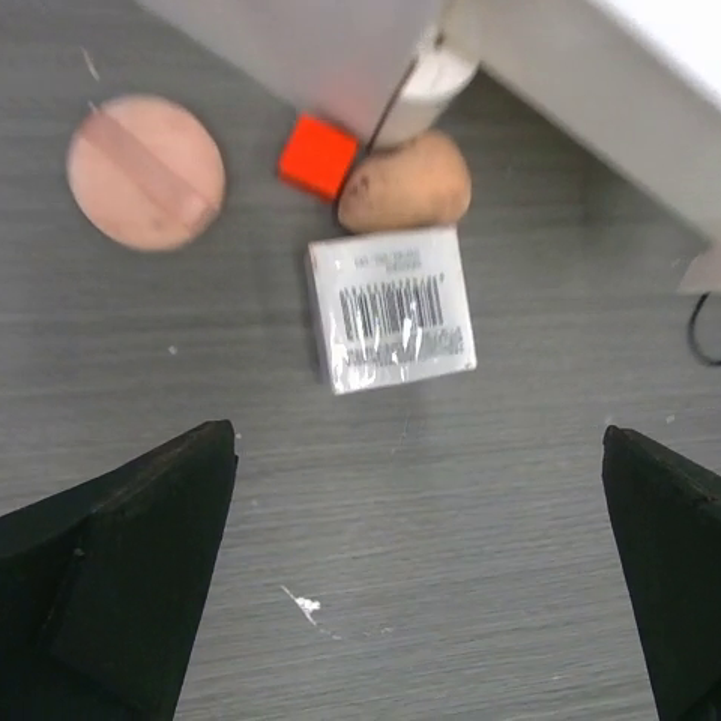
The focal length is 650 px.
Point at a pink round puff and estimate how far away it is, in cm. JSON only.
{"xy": [146, 171], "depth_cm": 25.6}
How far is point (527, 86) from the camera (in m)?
0.207
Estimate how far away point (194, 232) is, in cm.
26.4
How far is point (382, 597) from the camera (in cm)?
29.8
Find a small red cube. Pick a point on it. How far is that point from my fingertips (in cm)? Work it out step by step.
Where the fingertips would meet: pixel (417, 442), depth ≈ 14.9 cm
Small red cube: pixel (316, 155), depth ≈ 25.8 cm
Ahead = object depth - fingertip depth = 25.8 - 14.9 = 10.9 cm
Right of the fingertips ≈ -4.2 cm
Down from the fingertips ≈ -10.1 cm
Total distance = sqrt(ahead^2 + right^2 + down^2) = sqrt(10.9^2 + (-4.2)^2 + (-10.1)^2) = 15.4 cm
